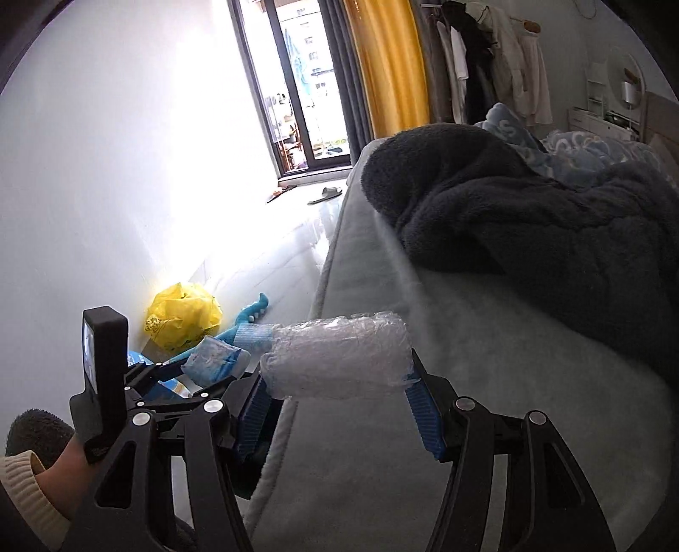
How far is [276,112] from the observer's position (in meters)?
1.892

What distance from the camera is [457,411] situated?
6.9 centimetres

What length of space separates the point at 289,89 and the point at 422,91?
3.552 ft

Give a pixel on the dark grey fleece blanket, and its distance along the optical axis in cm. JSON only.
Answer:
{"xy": [551, 237], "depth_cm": 21.3}

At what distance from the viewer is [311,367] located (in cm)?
9.4

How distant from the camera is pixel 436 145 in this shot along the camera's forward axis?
0.959 ft

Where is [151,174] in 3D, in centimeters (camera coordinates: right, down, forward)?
(-85.2, -50.3, 87.1)

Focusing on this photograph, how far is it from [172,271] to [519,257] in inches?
49.82

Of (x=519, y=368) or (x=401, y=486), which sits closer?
(x=401, y=486)

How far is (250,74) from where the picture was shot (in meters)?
1.527

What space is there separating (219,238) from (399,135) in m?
1.328

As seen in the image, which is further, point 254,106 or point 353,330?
point 254,106

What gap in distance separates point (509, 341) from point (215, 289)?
125.1 centimetres

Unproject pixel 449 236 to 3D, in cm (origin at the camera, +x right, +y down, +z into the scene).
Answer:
(12.5, -5.7, 27.8)

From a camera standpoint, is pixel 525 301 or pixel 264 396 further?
pixel 525 301

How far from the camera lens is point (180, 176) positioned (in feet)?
3.476

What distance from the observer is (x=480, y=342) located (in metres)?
0.232

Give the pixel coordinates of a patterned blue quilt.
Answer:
[594,156]

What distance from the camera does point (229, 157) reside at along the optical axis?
57.65 inches
